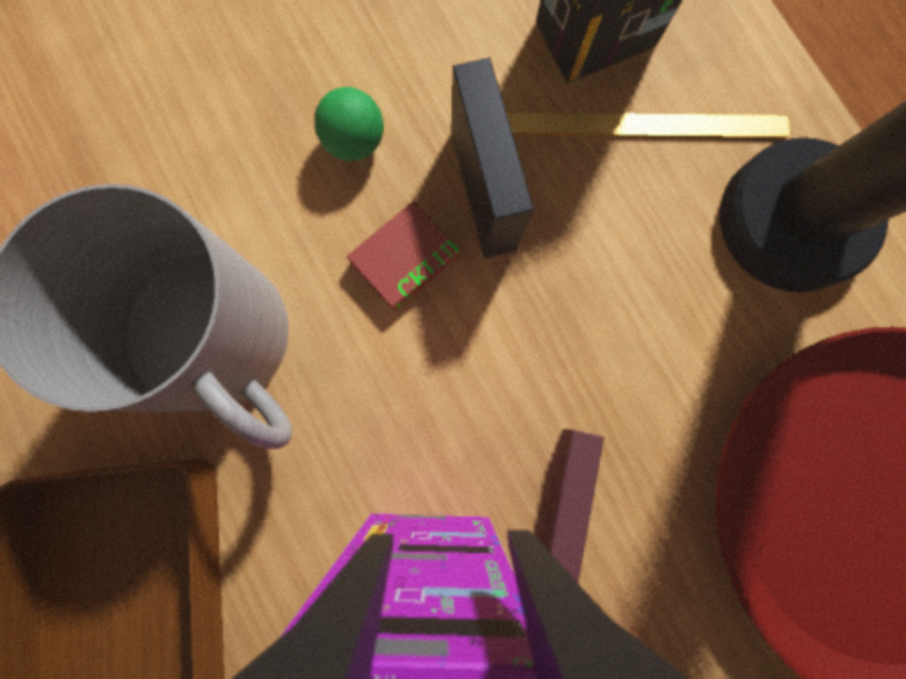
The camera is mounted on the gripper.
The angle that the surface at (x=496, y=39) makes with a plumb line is 90°.
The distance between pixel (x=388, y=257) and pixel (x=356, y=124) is 73 millimetres.
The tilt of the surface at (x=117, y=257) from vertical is 0°.
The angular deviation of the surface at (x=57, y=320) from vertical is 0°.
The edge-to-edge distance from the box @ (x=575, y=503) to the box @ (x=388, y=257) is 115 millimetres.
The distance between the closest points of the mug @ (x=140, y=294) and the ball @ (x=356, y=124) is 78 millimetres.
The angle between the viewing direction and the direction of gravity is 8°.
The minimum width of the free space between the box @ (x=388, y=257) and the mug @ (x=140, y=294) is 44 millimetres.
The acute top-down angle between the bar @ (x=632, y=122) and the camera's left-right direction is 0°.
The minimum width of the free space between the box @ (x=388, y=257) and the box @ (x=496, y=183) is 14 millimetres.
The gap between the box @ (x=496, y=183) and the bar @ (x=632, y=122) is 9 millimetres.
